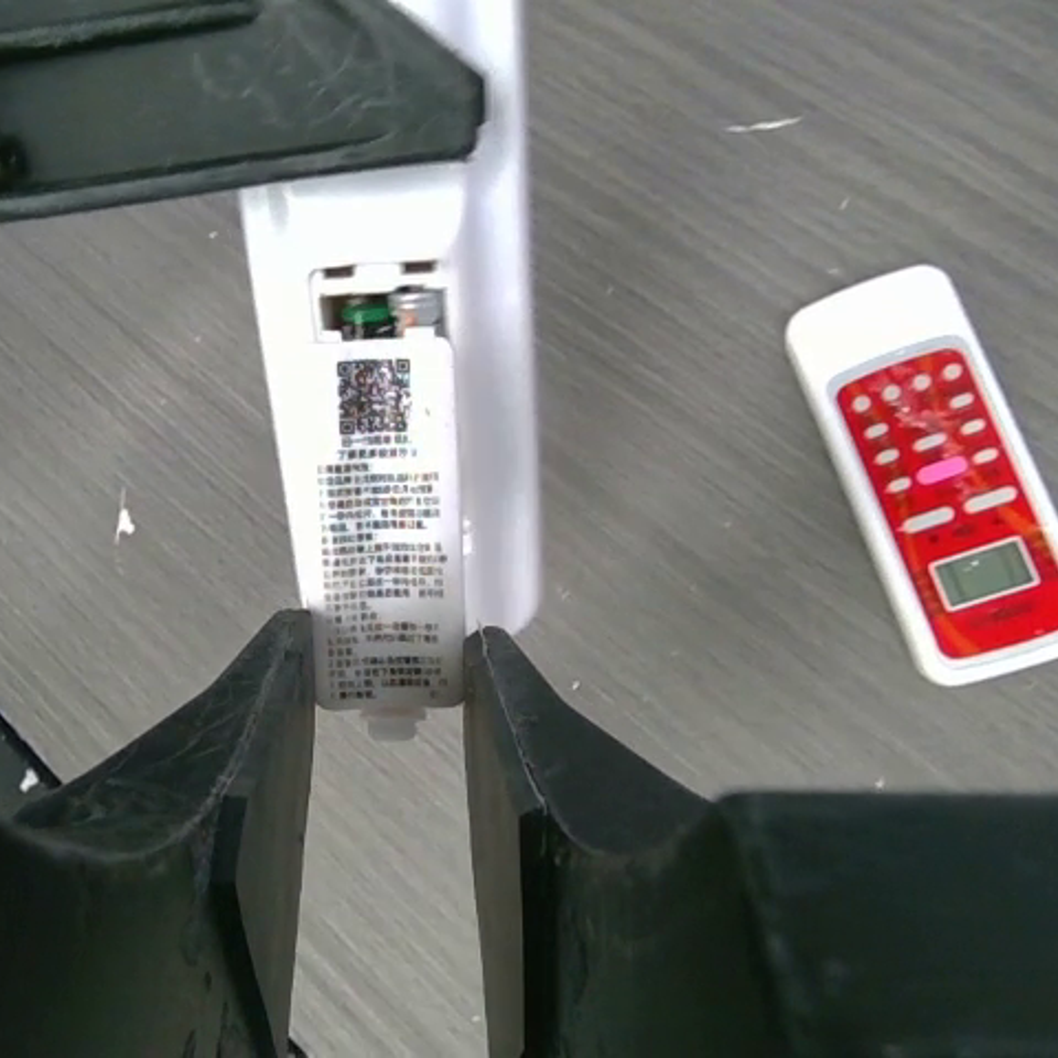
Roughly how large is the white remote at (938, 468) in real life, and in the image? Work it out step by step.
Actual span: about 13.3 cm
Edge pixels: (862, 283), (1021, 668)
Span in the image = sqrt((1021 - 862)^2 + (668 - 283)^2) = 417 px
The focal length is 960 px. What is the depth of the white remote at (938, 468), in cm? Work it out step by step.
Depth = focal length * actual span / span in the image = 960 * 13.3 / 417 = 30.6 cm
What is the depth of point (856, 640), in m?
0.320
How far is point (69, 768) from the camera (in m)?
0.398
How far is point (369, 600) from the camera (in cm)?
14.8
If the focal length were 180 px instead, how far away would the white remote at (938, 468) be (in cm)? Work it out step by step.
Depth = focal length * actual span / span in the image = 180 * 13.3 / 417 = 5.7 cm
